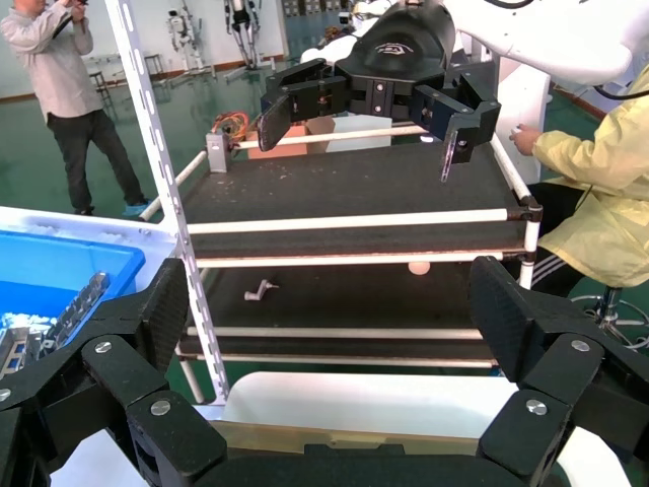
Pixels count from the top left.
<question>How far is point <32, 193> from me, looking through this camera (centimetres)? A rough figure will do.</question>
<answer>Point <32, 193> sits about 360 centimetres away.</answer>
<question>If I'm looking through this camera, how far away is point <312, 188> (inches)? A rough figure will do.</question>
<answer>Around 57 inches.</answer>
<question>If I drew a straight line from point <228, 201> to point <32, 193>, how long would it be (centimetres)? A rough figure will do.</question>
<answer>I'd say 310 centimetres.</answer>
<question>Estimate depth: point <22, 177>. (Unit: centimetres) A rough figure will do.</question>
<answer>383 centimetres from the camera.</answer>
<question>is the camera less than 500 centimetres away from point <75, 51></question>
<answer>yes</answer>
